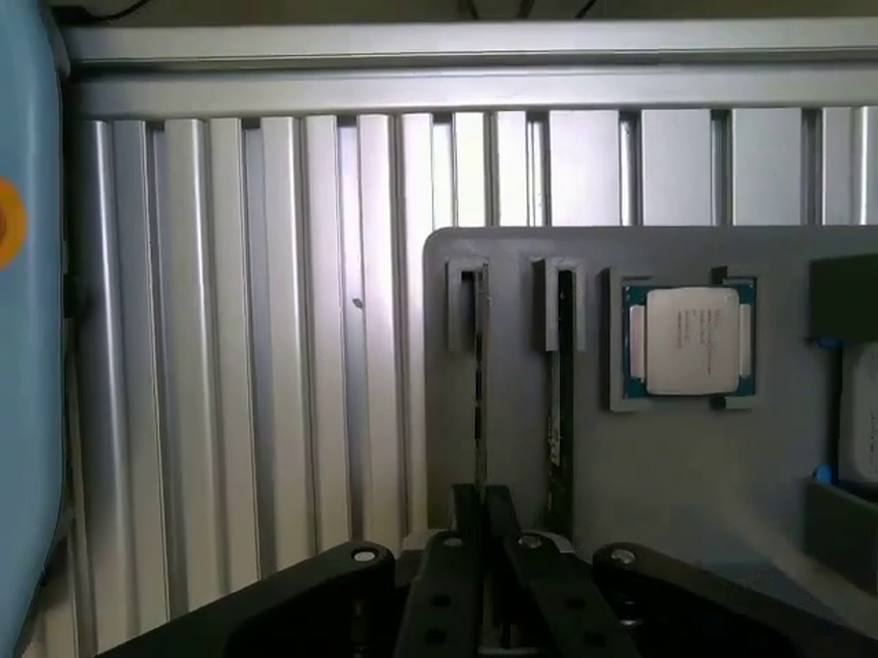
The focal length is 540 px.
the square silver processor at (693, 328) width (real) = 3.8 centimeters
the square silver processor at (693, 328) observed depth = 20.9 centimeters
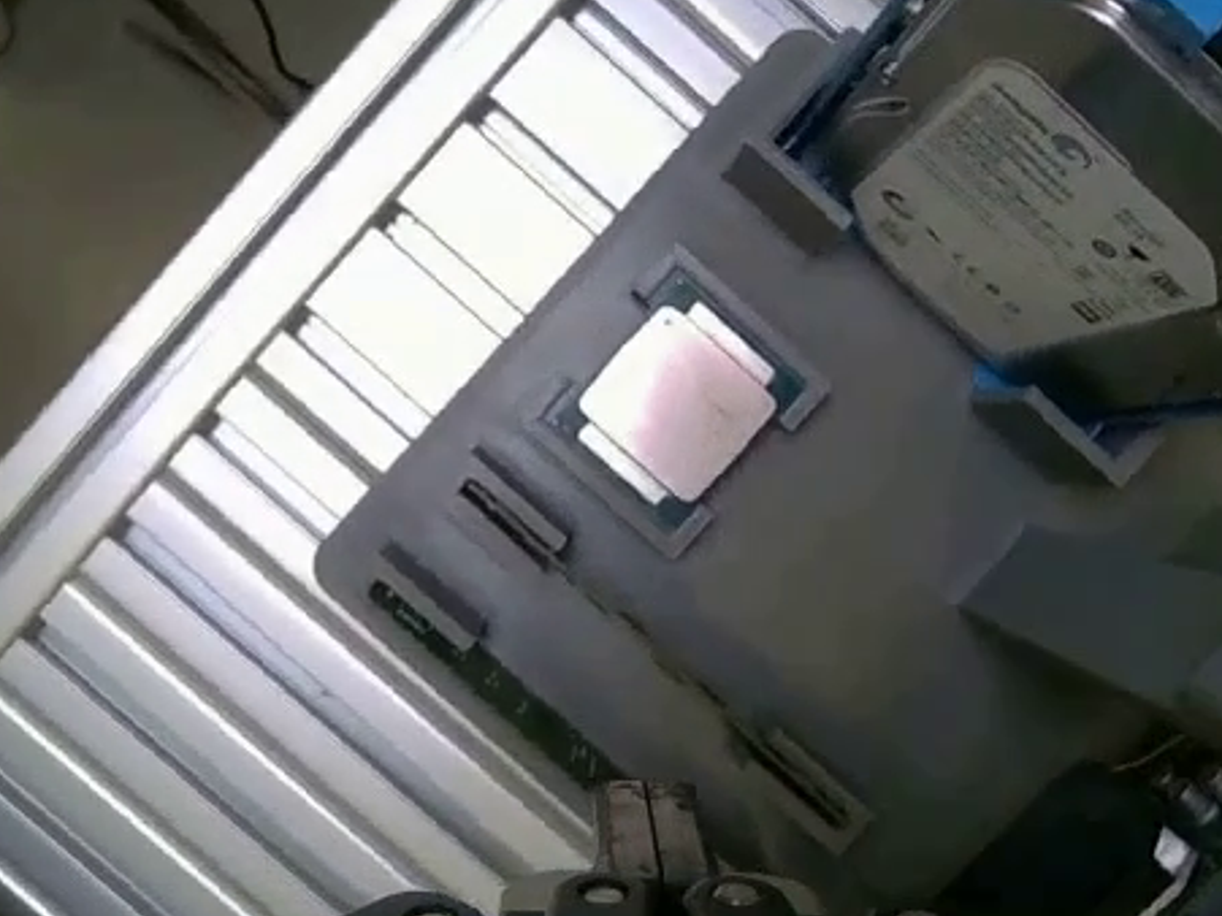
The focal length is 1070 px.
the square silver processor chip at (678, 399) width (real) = 4.9 centimeters
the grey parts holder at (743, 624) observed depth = 30.1 centimeters
